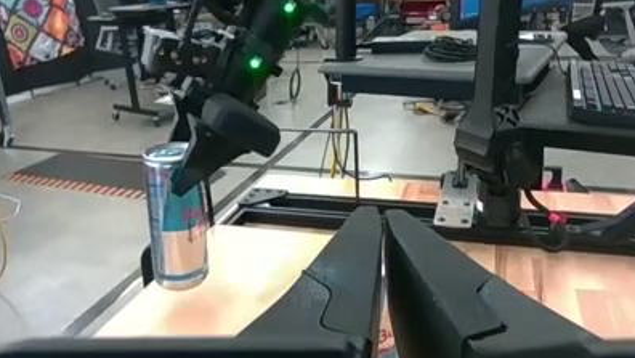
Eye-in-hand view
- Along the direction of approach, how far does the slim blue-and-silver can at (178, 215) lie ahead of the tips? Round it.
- about 33 centimetres
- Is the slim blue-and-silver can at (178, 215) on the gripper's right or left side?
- left
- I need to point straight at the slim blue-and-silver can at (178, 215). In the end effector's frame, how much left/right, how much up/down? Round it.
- 16 centimetres to the left, 17 centimetres down
